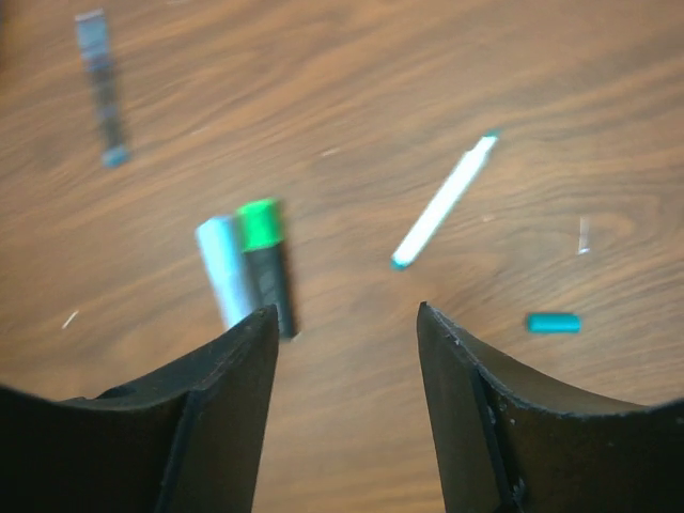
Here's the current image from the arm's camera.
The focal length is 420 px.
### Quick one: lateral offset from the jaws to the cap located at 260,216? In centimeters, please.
Left: 6.4 cm.

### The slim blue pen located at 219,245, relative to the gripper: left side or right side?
Left.

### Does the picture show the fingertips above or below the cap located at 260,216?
Below.

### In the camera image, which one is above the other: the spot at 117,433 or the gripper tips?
The gripper tips.

